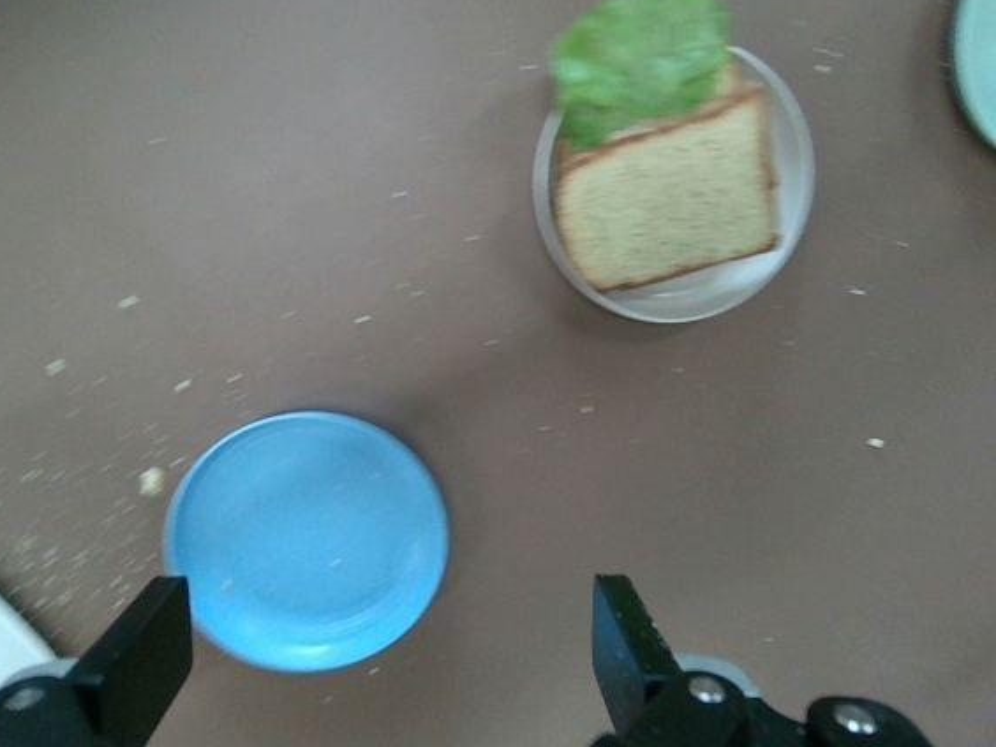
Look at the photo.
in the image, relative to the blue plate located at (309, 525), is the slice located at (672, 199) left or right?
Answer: Right.
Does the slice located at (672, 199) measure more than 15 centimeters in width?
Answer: No.
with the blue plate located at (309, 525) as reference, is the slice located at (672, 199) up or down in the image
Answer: Up.
